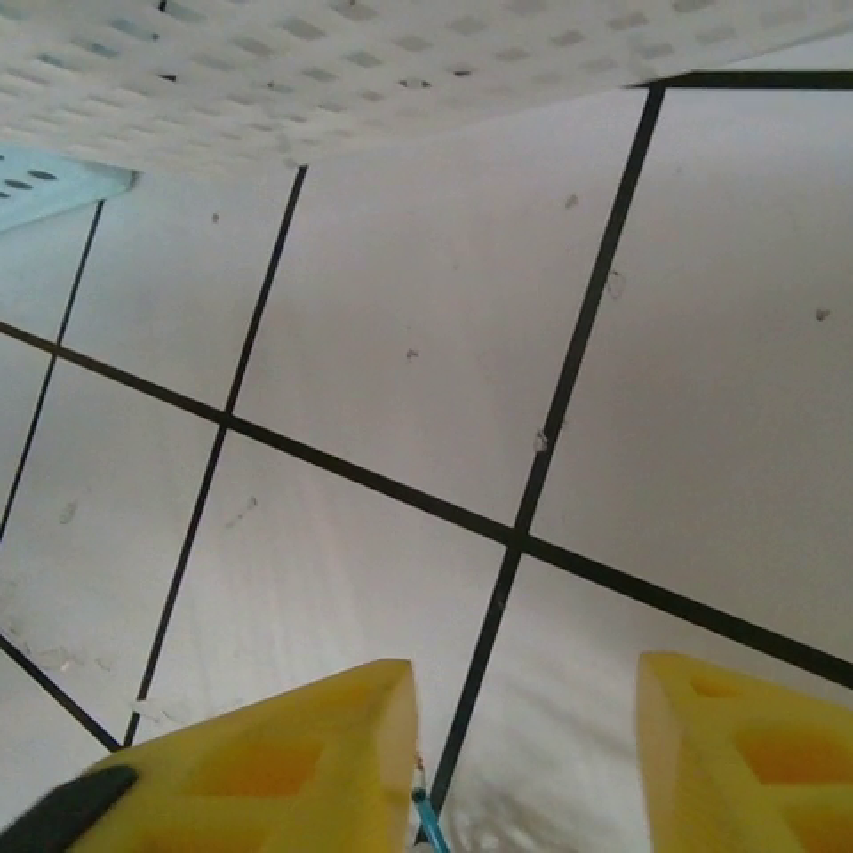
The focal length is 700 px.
how far up or down should you move the gripper, in its own frame, to line up on the white basket at x=201, y=84? Round it.
up: 7 cm
Do we move right or left to line up with the white basket at x=201, y=84?
left
would 4 cm of forward travel leave the gripper short of the white basket at x=201, y=84
True or false?
true
